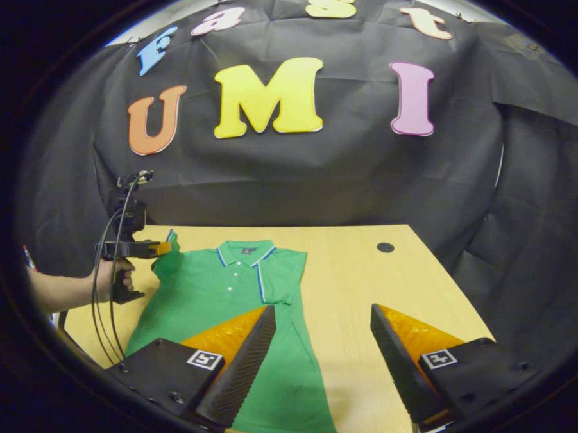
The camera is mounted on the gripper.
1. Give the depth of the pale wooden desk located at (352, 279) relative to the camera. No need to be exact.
0.44 metres
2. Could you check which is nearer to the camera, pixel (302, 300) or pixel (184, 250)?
Pixel (302, 300)
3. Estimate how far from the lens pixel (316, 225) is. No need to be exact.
0.70 metres
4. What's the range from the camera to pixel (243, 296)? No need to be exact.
0.42 metres
